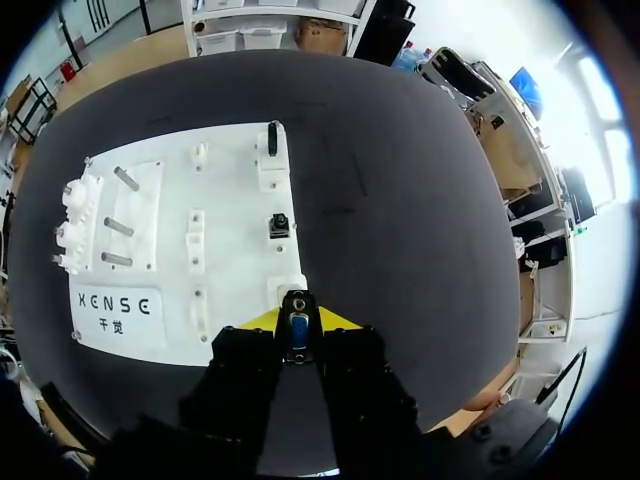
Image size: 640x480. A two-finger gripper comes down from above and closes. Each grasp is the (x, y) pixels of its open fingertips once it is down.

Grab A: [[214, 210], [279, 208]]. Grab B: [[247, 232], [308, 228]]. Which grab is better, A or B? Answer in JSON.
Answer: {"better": "B", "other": "slips"}

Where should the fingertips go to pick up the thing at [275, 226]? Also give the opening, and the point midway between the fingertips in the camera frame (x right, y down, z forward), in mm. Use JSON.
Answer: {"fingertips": [[256, 231], [300, 230]], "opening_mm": 39, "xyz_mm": [-26, -2, 186]}

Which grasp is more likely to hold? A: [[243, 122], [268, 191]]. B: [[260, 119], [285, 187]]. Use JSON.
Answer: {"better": "B", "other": "slips"}

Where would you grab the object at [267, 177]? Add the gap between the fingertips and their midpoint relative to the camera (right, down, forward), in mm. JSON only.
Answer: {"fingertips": [[250, 169], [291, 132]], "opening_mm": 59, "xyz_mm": [-34, -79, 187]}

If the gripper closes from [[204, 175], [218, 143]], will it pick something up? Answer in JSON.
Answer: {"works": false, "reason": "slips"}

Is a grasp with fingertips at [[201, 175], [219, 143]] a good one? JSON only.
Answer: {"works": false, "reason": "slips"}

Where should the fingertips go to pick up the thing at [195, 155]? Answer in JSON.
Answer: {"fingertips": [[185, 157], [215, 156]]}

